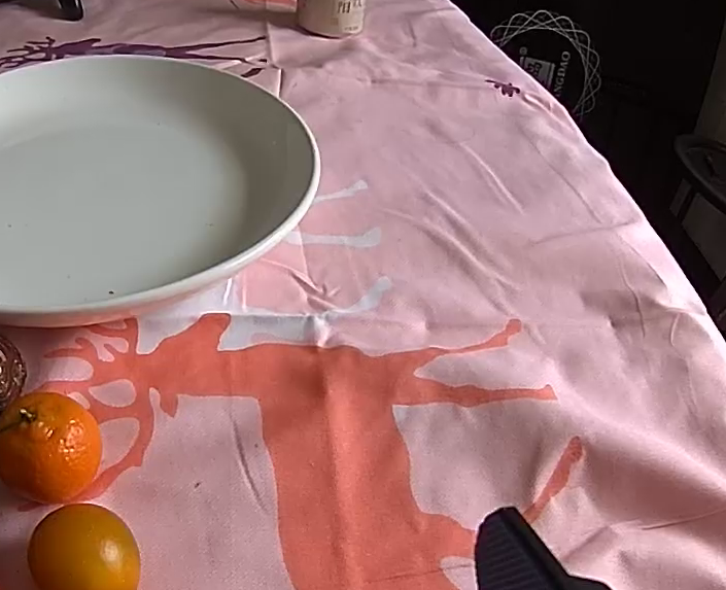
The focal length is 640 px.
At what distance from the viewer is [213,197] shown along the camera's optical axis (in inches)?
13.52

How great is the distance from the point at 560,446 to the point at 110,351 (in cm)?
20.0

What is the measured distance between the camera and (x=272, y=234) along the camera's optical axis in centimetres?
28.1

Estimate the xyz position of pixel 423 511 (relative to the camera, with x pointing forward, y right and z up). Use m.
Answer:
(0.234, 0.026, -0.082)

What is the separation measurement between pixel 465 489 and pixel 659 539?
0.092 meters

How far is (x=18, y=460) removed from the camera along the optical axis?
186 mm

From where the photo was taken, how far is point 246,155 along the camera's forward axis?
370 mm

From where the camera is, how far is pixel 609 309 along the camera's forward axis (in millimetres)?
337

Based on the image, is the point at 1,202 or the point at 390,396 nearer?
the point at 390,396

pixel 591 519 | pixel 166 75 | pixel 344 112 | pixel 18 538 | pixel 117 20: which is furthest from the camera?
pixel 117 20

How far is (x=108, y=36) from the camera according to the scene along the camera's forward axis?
50.5cm

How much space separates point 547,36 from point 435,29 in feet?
2.640

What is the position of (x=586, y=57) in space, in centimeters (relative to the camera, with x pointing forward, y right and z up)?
(130.9, 52.8, 53.0)

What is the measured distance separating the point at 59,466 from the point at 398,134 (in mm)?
324

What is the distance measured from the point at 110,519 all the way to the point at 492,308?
213mm

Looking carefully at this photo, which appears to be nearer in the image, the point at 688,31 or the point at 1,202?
the point at 1,202

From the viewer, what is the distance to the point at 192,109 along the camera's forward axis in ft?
1.301

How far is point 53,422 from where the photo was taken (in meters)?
0.193

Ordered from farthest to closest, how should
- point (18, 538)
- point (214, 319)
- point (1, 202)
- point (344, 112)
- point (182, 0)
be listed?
point (182, 0) → point (344, 112) → point (1, 202) → point (214, 319) → point (18, 538)

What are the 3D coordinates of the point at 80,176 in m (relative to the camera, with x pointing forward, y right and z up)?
(0.338, -0.161, 0.071)

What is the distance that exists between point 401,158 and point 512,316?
0.144m

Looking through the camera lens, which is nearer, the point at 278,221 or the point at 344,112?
the point at 278,221

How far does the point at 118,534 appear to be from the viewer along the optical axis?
0.582 ft
